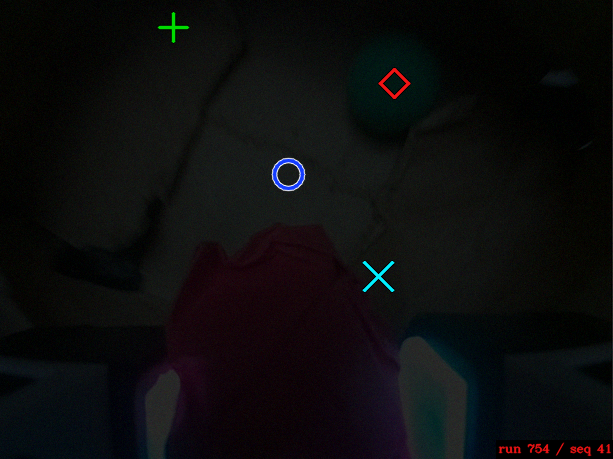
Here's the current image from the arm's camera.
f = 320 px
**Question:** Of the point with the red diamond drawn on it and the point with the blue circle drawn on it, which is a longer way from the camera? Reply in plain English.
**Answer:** The point with the blue circle drawn on it is the more distant one.

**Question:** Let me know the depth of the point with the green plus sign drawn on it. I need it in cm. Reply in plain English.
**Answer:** Depth: 15.9 cm.

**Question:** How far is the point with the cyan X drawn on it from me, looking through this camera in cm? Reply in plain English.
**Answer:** Depth: 16.4 cm.

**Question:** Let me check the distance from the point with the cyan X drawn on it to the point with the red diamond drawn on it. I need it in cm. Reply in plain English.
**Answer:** Somewhere around 9.2 cm.

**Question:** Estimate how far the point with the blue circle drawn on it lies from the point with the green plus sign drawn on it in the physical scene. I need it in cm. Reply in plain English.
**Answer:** 9.9 cm

